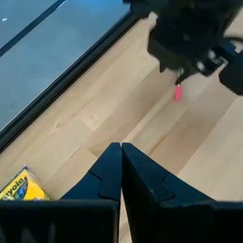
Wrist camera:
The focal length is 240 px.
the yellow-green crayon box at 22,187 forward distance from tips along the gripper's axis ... 182 mm
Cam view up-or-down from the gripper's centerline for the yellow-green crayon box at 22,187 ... down
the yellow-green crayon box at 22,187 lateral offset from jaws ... left 121 mm
